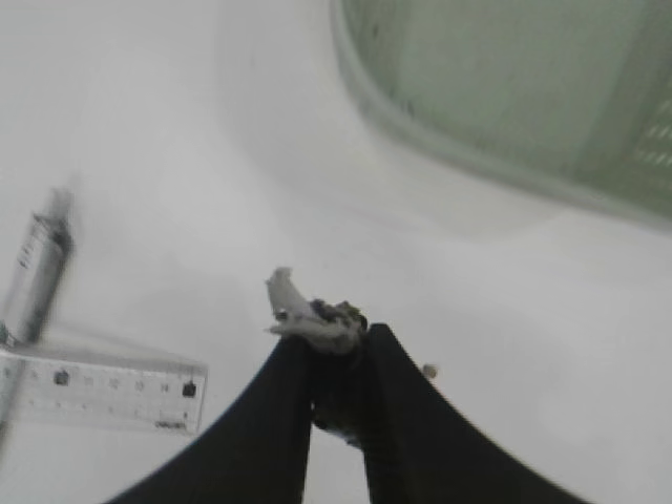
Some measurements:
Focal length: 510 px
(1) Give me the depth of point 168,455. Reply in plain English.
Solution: Point 168,455 sits about 22.2 cm away.
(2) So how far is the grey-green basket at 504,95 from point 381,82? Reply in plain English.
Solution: My estimate is 5.1 cm.
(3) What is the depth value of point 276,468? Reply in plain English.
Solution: 6.5 cm from the camera.
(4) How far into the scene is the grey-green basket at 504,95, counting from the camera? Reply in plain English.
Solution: I'd say 21.3 cm.
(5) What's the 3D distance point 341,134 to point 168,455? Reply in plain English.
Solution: About 15.4 cm apart.
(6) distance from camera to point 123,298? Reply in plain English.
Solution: Around 21.4 cm.
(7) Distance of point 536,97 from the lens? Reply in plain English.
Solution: About 21.4 cm from the camera.
